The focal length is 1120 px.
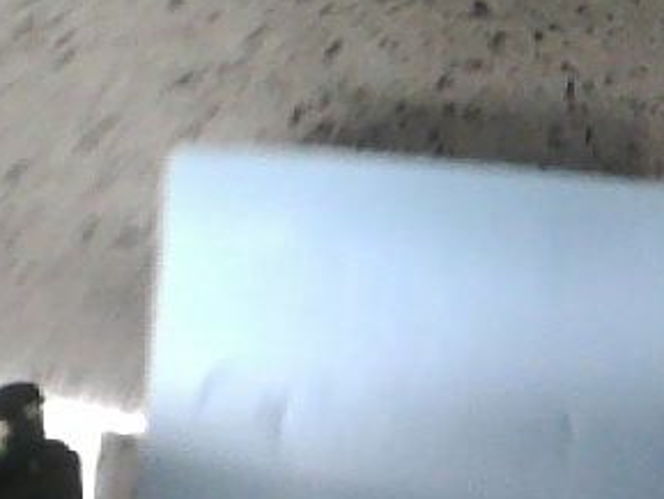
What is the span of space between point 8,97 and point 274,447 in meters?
0.08

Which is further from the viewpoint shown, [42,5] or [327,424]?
[42,5]

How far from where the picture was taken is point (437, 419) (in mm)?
107

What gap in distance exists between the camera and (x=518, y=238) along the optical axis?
0.346 feet

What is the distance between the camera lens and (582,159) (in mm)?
161

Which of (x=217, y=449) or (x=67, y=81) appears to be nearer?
(x=217, y=449)

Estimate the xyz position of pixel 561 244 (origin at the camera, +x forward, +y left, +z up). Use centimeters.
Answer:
(10.5, -2.2, 0.0)

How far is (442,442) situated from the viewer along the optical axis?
0.352 ft

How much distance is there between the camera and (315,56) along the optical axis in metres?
0.16

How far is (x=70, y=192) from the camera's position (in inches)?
6.57

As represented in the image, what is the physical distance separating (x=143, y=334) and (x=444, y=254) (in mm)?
72

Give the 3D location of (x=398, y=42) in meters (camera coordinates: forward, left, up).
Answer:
(0.163, -0.010, 0.030)

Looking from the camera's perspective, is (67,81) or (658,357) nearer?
(658,357)

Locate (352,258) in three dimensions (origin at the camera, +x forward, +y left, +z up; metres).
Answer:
(0.107, -0.002, -0.001)

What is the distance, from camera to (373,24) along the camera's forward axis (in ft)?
0.54

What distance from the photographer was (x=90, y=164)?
0.17 metres

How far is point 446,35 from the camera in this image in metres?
0.16

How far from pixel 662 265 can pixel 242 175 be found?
1.61 inches

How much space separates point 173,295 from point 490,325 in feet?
0.10

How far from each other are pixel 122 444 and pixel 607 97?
3.36 inches
